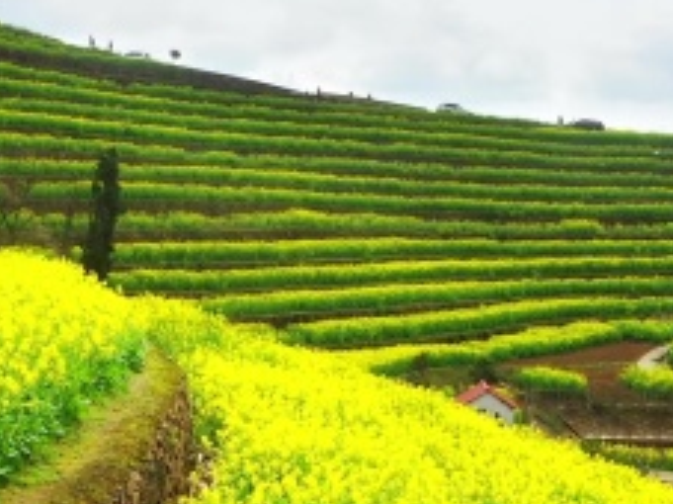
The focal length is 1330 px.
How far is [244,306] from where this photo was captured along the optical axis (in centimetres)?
4124

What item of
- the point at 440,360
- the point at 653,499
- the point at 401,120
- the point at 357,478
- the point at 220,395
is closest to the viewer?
the point at 357,478

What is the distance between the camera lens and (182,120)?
60698 millimetres

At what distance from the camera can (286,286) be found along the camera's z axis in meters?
45.0

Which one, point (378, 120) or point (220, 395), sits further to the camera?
point (378, 120)

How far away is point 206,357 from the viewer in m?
19.8

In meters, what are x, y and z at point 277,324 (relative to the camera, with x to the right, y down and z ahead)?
(-1.86, 2.31, 41.91)

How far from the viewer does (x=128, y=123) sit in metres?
57.3

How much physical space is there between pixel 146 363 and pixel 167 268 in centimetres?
2741

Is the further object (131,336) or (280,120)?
(280,120)

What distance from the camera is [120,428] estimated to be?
39.6 feet

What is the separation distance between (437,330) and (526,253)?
1295 centimetres

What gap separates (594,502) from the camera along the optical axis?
18.9 metres

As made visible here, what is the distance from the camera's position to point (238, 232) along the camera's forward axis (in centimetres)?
4870

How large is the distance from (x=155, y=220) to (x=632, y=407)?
58.4 feet

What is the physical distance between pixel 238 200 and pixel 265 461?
3779 centimetres

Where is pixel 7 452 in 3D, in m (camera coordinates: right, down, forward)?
(-2.46, 1.50, 9.94)

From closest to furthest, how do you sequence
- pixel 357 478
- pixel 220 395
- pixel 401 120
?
pixel 357 478, pixel 220 395, pixel 401 120

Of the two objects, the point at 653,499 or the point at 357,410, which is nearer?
the point at 357,410

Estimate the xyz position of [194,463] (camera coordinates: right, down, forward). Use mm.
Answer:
(-1484, 2217, 13774)

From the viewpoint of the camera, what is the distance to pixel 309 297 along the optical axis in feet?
143

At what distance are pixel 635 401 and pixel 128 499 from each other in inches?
1277

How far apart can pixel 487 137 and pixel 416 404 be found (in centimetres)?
4909
